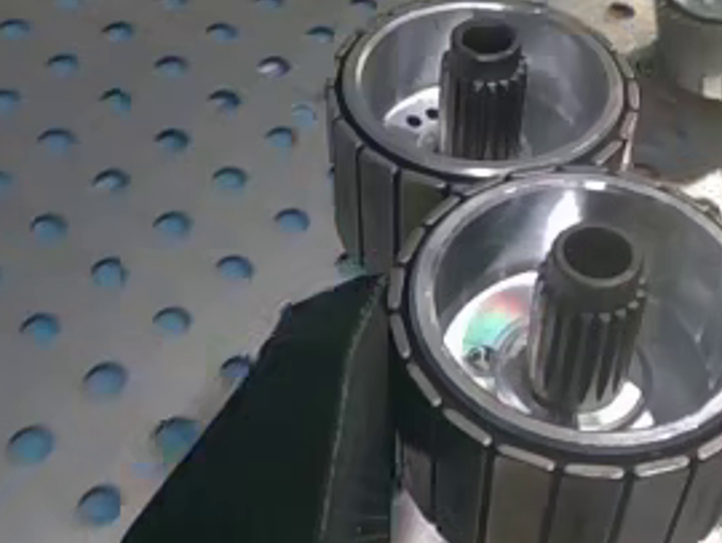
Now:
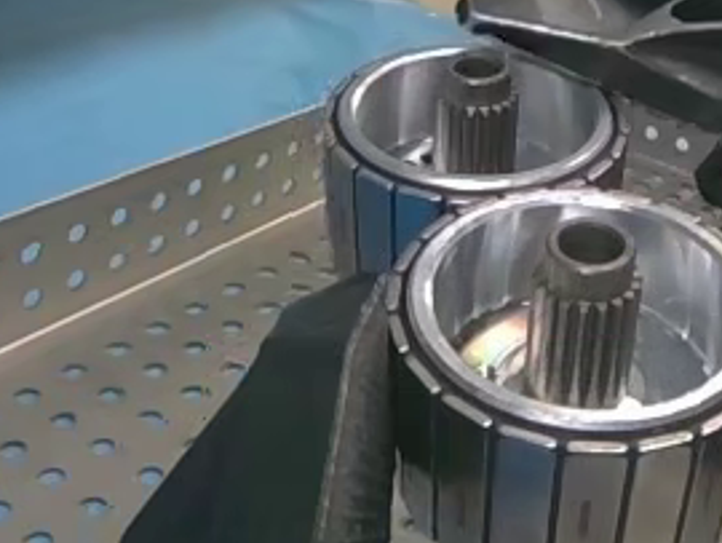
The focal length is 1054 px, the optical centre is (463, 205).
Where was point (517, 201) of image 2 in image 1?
moved
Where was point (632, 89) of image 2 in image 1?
moved
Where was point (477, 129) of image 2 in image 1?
moved
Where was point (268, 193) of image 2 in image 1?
out of view
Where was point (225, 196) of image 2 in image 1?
out of view
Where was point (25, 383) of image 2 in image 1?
out of view
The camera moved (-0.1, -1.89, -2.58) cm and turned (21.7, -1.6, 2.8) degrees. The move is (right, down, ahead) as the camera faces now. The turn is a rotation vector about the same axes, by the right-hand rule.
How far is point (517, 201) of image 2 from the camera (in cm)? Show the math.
Match in image 1: it moved, so can't triangulate
Depth by eye: about 11.1 cm
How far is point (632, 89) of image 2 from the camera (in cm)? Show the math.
Match in image 1: it moved, so can't triangulate
Depth by eye: about 12.3 cm
